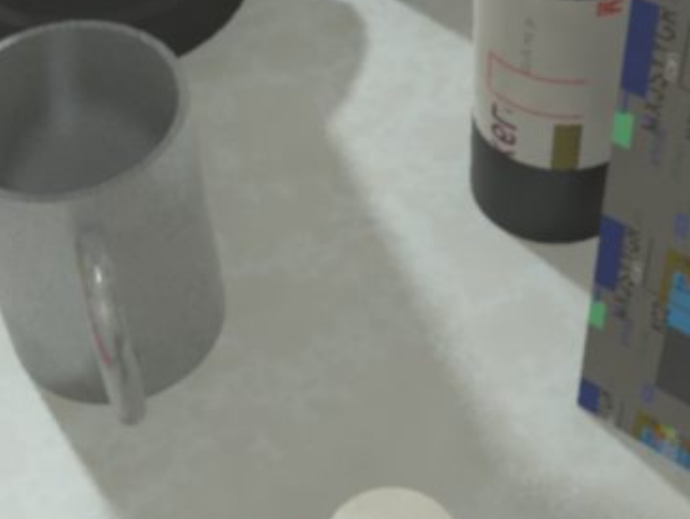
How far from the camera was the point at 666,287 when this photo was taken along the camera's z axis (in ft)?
1.296

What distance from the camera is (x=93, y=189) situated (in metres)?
0.396

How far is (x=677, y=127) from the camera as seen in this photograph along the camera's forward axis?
1.147ft

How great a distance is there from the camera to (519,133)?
0.469m

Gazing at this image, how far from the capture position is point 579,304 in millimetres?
491

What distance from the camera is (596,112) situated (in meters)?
0.456
